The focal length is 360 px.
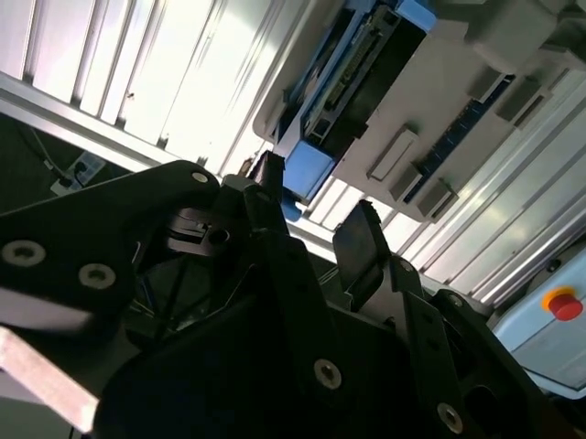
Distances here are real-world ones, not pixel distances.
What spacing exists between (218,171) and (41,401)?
30.7 centimetres

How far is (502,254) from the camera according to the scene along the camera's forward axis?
16.52 inches

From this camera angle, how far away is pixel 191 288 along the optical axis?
4.817ft

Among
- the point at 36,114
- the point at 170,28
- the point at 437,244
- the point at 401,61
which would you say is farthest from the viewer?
the point at 437,244

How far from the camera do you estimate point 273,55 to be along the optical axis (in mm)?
303

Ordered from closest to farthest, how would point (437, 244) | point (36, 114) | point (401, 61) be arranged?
point (401, 61)
point (36, 114)
point (437, 244)

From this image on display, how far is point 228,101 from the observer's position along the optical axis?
324 mm

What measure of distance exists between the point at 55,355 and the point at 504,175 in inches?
15.85

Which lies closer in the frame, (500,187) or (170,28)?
(170,28)

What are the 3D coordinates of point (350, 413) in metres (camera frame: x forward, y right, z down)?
(0.066, 0.011, 0.036)

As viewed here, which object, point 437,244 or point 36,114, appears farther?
point 437,244

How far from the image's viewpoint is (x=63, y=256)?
0.07 m

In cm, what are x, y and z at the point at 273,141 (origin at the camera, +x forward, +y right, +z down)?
(33.3, -1.7, -6.9)

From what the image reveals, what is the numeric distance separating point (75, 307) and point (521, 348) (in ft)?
1.73

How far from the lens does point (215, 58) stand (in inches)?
11.99

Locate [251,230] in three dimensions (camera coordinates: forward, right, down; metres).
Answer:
(0.102, -0.011, 0.004)

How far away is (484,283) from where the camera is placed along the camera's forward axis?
0.44 m

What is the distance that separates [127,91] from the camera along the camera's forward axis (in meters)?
0.32

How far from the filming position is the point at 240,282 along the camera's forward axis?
0.10m

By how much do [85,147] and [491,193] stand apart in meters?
0.41

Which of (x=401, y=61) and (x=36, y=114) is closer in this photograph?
(x=401, y=61)

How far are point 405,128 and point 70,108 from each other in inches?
11.77

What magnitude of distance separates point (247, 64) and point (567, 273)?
39.1 cm
